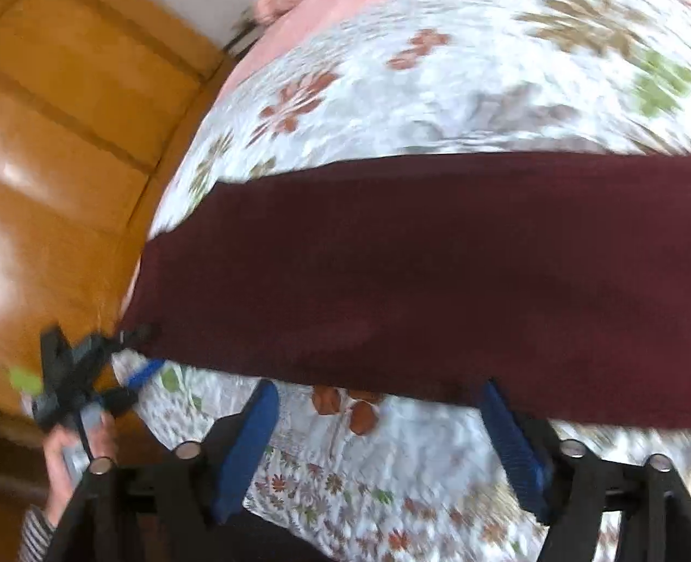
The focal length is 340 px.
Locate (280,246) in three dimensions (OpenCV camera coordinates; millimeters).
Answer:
(-62, -33, 315)

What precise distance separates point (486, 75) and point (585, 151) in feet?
0.433

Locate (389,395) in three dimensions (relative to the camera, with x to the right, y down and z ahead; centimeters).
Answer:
(2.8, 7.5, 20.8)

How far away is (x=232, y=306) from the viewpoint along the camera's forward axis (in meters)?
0.331

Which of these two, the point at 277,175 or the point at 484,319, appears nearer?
the point at 484,319

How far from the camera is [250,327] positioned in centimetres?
30.2

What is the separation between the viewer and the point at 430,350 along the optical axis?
0.193m

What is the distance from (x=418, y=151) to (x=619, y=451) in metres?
0.261

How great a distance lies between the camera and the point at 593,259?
0.147 m

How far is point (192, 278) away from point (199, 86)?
2.048 meters

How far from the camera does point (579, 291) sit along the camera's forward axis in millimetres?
148

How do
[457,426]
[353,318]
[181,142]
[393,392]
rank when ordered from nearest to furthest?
[457,426]
[393,392]
[353,318]
[181,142]

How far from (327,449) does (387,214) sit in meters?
0.180

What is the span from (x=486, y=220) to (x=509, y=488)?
16.2 cm

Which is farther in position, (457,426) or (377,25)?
(377,25)

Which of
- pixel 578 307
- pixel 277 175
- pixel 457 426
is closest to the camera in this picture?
pixel 578 307

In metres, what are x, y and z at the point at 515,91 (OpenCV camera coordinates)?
(0.138, -0.164, 0.222)

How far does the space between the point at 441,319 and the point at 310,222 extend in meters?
0.157

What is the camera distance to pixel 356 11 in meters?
0.527

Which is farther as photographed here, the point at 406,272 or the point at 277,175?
the point at 277,175

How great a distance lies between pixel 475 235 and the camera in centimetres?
19.9

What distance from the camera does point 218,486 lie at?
6.6 cm

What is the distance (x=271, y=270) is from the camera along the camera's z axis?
12.28 inches
